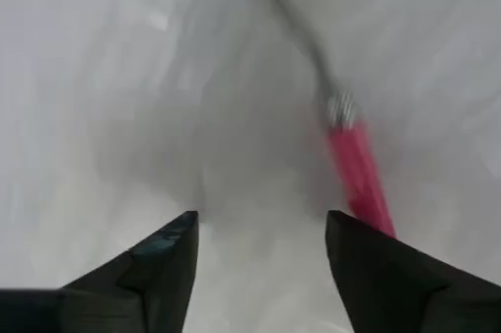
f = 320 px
Query: How distant is the pink handle from the gripper fingertips in millimeters? Digits only.
Result: 39
